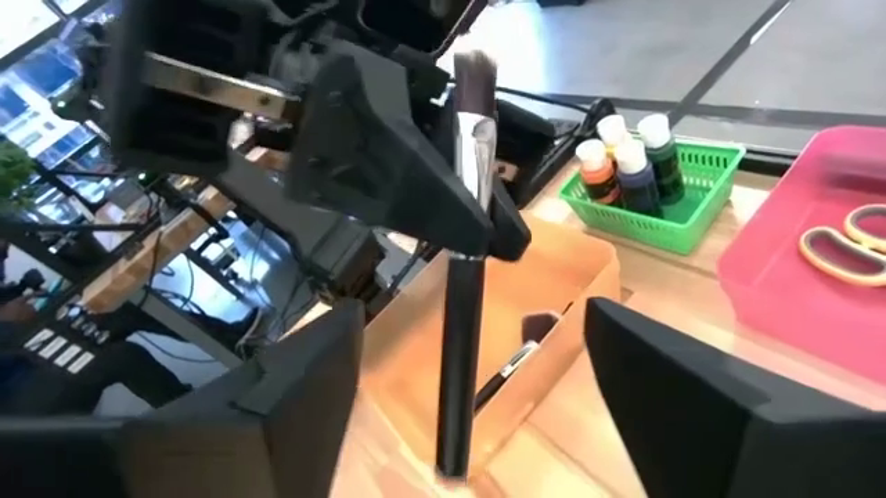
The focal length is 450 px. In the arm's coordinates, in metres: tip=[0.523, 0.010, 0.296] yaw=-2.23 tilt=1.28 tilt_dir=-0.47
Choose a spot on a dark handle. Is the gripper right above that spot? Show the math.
Dark handle: pixel (457, 401)
Going straight down, the gripper lands: below the picture
Error right in the picture ≈ -0.025 m
Error up in the picture ≈ 0.001 m
Picture right, in the arm's axes = (cos(yaw), sin(yaw)) = (cos(-2.23), sin(-2.23)) = (-0.612, -0.790)
Picture up, in the arm's axes = (-sin(yaw), cos(yaw)) = (0.790, -0.612)
Move = error right × picture right + error up × picture up = -0.025 × (-0.612, -0.790) + 0.001 × (0.790, -0.612) = (0.016, 0.019) m
New position = tip + move = (0.523, 0.010) + (0.016, 0.019) = (0.539, 0.029) m
Length of the move = √(0.016² + 0.019²) = 0.025 m
Lined up (within 0.02 m)? 0.025 ≥ 0.02, so no
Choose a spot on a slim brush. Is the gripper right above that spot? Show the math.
Slim brush: pixel (460, 346)
Going straight down, the gripper lands: below the picture
Error right in the picture ≈ -0.018 m
Error up in the picture ≈ 0.012 m
Picture right, in the arm's axes = (cos(yaw), sin(yaw)) = (cos(-2.23), sin(-2.23)) = (-0.612, -0.790)
Picture up, in the arm's axes = (-sin(yaw), cos(yaw)) = (0.790, -0.612)
Move = error right × picture right + error up × picture up = -0.018 × (-0.612, -0.790) + 0.012 × (0.790, -0.612) = (0.020, 0.007) m
New position = tip + move = (0.523, 0.010) + (0.020, 0.007) = (0.543, 0.017) m
Length of the move = √(0.020² + 0.007²) = 0.021 m
Lined up (within 0.02 m)? 0.021 ≥ 0.02, so no
